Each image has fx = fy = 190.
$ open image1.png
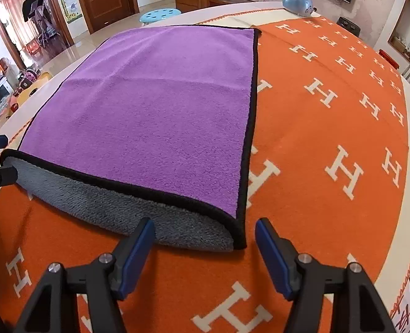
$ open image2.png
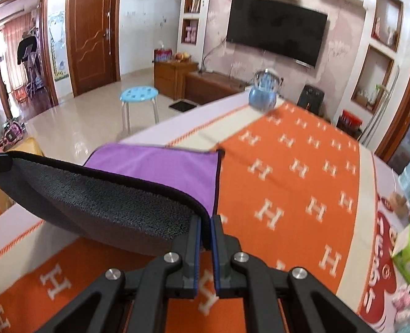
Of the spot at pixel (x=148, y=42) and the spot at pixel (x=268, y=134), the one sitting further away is the spot at pixel (x=148, y=42).
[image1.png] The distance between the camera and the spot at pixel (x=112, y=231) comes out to 13.2 centimeters.
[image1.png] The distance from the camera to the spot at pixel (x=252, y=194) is 14.8 centimeters.
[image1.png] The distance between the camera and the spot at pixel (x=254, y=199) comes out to 14.6 centimeters.
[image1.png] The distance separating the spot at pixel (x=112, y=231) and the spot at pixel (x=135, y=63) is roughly 21.5 centimeters.
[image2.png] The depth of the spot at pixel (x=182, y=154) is 40.2 centimeters.
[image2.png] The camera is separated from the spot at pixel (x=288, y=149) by 47.5 centimeters.
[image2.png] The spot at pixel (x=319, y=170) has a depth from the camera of 42.9 centimeters.
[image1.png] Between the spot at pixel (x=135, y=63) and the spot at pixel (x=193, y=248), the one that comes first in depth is the spot at pixel (x=193, y=248).
